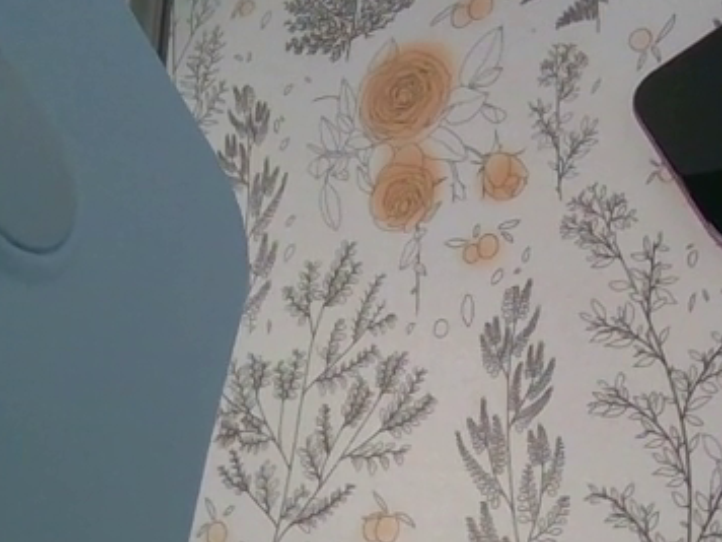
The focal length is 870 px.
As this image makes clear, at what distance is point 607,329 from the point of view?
0.264m

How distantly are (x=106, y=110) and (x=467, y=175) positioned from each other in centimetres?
22.6

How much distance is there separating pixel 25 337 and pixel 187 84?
0.344 meters

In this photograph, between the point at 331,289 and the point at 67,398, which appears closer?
the point at 67,398

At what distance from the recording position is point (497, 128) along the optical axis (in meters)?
0.310

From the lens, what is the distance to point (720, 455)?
23.4 centimetres

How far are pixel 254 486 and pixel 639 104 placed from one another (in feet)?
0.614

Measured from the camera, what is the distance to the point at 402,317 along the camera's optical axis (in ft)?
1.005

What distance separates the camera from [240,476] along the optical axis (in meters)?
0.321

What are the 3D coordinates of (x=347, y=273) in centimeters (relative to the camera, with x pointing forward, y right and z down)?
(32.5, -0.3, 0.1)

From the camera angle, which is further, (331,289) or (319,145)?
(319,145)

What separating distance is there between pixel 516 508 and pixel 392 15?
0.654ft

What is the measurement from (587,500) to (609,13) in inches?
6.61

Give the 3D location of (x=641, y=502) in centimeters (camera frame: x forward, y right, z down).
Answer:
(24.1, 8.2, 6.7)

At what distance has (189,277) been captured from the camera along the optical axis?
10.0 cm

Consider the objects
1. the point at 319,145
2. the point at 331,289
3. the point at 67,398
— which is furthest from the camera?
the point at 319,145

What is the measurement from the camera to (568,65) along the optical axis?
0.303 meters

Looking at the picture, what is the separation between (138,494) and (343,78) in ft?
0.963

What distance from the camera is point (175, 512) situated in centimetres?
8.4

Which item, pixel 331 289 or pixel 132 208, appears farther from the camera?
pixel 331 289

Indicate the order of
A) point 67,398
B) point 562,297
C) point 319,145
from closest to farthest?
point 67,398 → point 562,297 → point 319,145

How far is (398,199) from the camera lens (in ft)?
1.060

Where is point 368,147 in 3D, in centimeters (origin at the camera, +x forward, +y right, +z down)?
(33.9, 0.4, -4.6)
